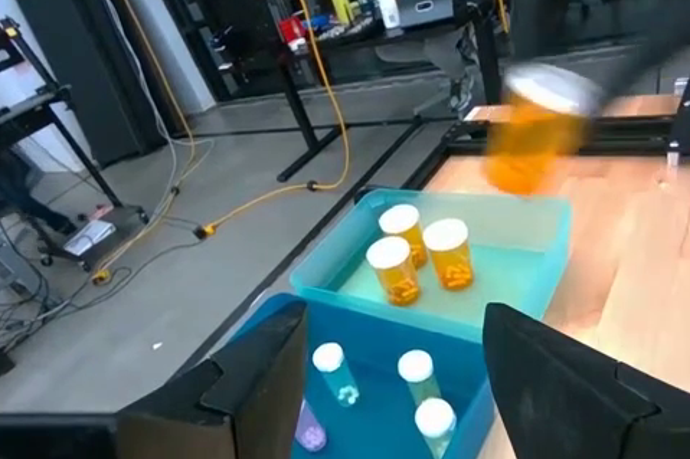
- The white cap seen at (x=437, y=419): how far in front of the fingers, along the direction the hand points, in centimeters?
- About 17.2 centimeters.
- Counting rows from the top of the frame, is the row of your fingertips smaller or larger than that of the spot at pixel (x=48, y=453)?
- The row number is smaller for the fingertips.
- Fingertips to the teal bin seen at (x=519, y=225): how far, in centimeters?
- The fingertips are 43.8 centimeters from the teal bin seen at (x=519, y=225).
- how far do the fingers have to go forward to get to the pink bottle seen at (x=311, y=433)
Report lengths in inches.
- It's 8.9 inches.
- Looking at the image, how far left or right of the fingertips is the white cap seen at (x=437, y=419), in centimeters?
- 4.8 centimeters to the right, more or less.
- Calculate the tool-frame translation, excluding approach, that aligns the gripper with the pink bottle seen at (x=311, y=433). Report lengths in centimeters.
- The alignment correction needed for the pink bottle seen at (x=311, y=433) in the gripper's own frame is 4.7 centimeters to the left and 23.0 centimeters down.
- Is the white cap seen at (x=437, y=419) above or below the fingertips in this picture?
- In the picture, the white cap seen at (x=437, y=419) is below the fingertips.
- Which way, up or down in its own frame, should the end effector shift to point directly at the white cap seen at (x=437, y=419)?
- To aim directly at the white cap seen at (x=437, y=419), the end effector must shift, in its own frame, down.
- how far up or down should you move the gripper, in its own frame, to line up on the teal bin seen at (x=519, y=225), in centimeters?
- For the arm to point straight at the teal bin seen at (x=519, y=225), its up/down shift in the end effector's frame is 9.2 centimeters down.
